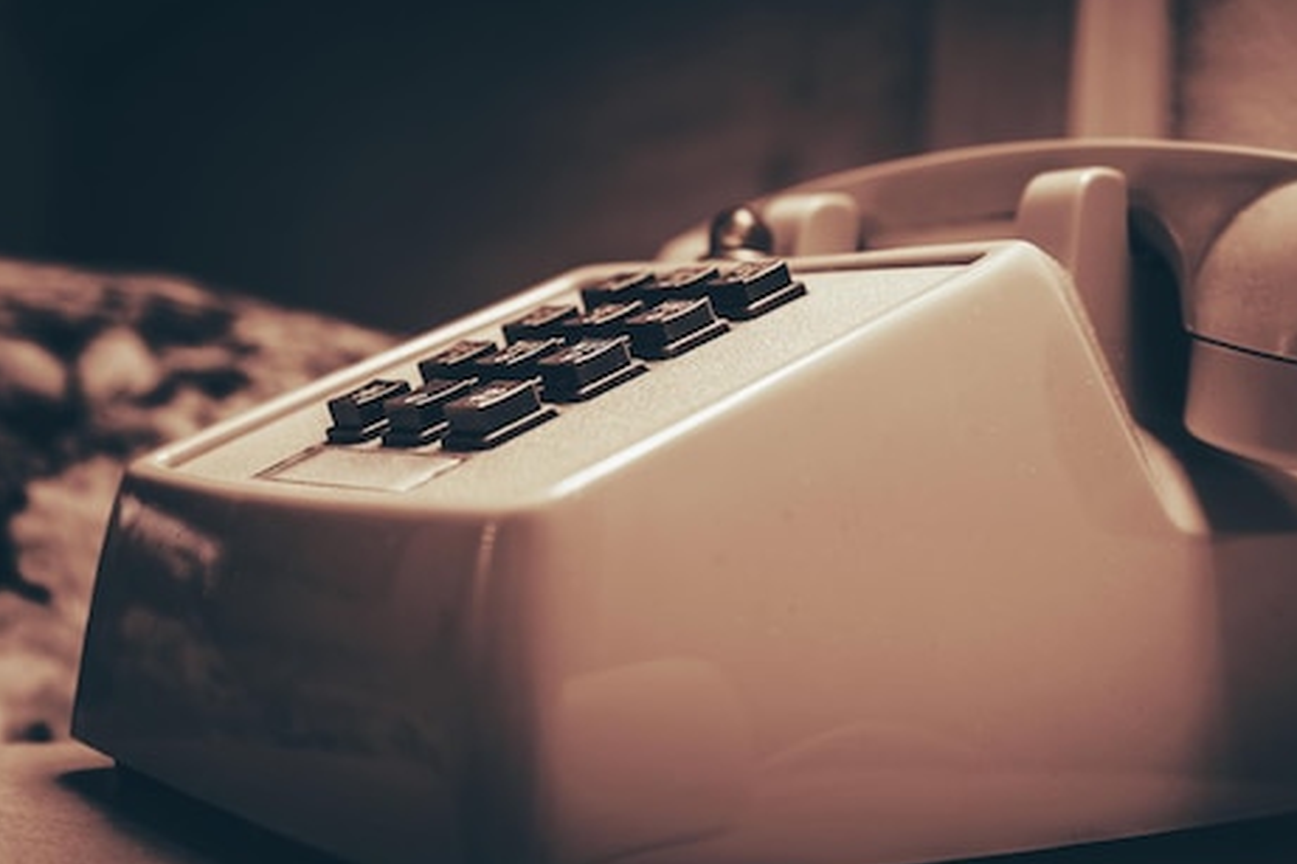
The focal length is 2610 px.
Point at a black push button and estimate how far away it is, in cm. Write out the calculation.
Location: (493, 415)
Opposite edges: (443, 440), (538, 398)
Span in pixels = √((538 - 443)² + (440 - 398)²) = 104 px
Physical span ≈ 1.4 cm
Distance from the camera = focal length · physical span / span in pixels = 2610 · 1.4 / 104 = 35.1 cm
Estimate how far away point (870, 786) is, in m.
0.343
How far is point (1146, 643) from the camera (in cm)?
37.5
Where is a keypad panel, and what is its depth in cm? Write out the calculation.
Location: (561, 356)
Opposite edges: (330, 440), (786, 271)
Span in pixels = √((786 - 330)² + (440 - 271)²) = 486 px
Physical span ≈ 7.0 cm
Distance from the camera = focal length · physical span / span in pixels = 2610 · 7.0 / 486 = 37.6 cm
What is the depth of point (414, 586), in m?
0.326
